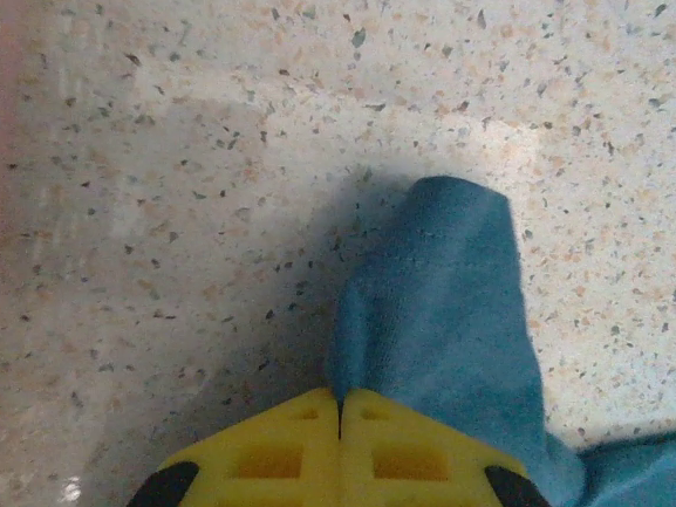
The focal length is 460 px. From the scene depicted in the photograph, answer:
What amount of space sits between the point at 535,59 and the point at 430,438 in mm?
104

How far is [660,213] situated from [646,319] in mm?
36

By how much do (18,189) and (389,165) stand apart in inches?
3.34

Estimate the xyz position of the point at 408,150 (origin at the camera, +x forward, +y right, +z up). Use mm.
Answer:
(118, 18, 27)

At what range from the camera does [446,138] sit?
0.394 feet

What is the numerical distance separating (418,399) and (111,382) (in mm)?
77

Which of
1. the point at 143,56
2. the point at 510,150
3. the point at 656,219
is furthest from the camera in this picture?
the point at 656,219

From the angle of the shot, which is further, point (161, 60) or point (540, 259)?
point (540, 259)

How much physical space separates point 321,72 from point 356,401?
0.074 m

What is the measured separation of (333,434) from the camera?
2.81 inches

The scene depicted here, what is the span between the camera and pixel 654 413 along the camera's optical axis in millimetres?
167

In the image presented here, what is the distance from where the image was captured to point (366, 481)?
0.060 metres

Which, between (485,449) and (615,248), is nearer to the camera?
(485,449)

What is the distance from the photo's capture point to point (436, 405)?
12.5 centimetres

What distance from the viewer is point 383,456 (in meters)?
0.071

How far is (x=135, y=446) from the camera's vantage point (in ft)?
0.378

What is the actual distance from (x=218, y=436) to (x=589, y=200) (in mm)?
124

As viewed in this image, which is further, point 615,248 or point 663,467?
point 663,467

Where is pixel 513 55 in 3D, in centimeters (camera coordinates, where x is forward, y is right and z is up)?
(12.0, 4.7, 5.3)

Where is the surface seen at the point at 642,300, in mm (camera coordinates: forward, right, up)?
(153, 102, -16)

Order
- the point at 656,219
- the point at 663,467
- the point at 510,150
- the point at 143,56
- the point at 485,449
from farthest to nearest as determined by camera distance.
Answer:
the point at 663,467 > the point at 656,219 > the point at 510,150 > the point at 143,56 > the point at 485,449

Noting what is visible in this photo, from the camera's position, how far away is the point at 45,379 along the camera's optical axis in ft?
0.346

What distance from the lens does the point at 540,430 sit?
0.142 metres
